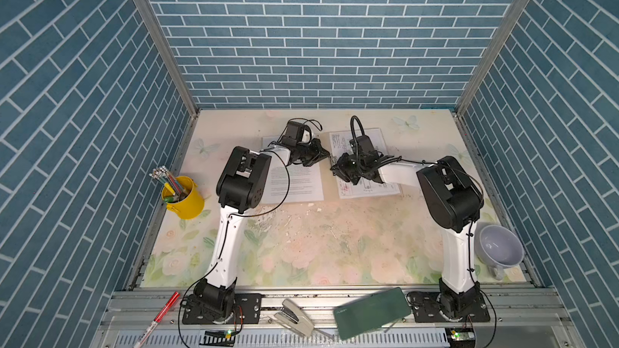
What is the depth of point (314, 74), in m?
1.14
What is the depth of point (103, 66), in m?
0.75
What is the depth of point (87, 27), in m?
0.69
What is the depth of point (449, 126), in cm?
121.6
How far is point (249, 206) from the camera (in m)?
0.63
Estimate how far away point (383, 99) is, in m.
1.24
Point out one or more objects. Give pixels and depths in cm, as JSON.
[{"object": "lilac ceramic cup", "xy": [496, 248], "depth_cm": 85.7}, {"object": "yellow pen cup", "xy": [188, 202], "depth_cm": 84.2}, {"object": "grey stapler", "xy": [290, 315], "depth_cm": 72.2}, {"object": "coloured pens bundle", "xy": [161, 174], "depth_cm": 82.7}]
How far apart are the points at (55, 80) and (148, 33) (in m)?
0.42
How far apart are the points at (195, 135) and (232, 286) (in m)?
0.67
